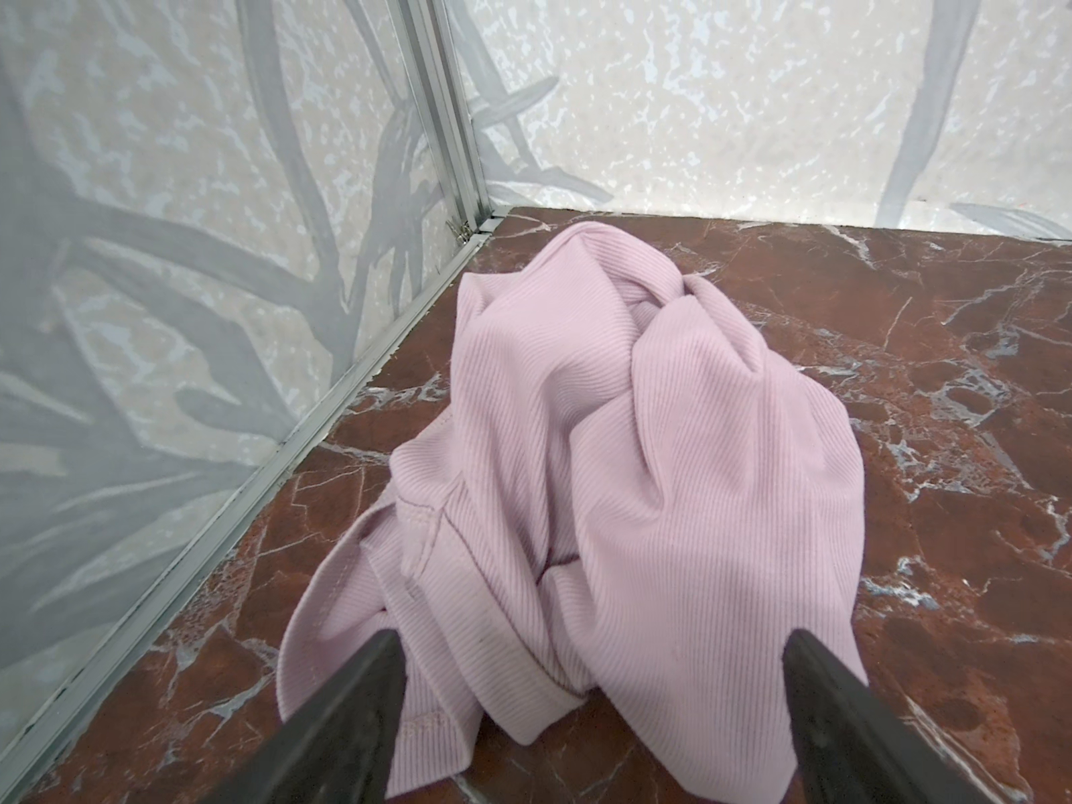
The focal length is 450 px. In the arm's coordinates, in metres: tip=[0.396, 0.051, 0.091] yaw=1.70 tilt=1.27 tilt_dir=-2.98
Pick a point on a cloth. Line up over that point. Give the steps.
Cloth: pixel (612, 526)
Going straight down, the gripper lands at: (614, 753)
Error right in the picture ≈ 0.004 m
Error up in the picture ≈ 0.033 m
Picture right, in the arm's axes = (cos(yaw), sin(yaw)) = (cos(1.70), sin(1.70)) = (-0.129, 0.992)
Picture up, in the arm's axes = (-sin(yaw), cos(yaw)) = (-0.992, -0.129)
Move = error right * picture right + error up * picture up = 0.004 * (-0.129, 0.992) + 0.033 * (-0.992, -0.129) = (-0.033, 0.000) m
Goal = tip + move = (0.396, 0.051) + (-0.033, 0.000) = (0.363, 0.051) m
Length of the move = sqrt((-0.033)^2 + 0.000^2) = 0.033 m
Lined up before moving (within 0.02 m)? 0.033 >= 0.02, so no
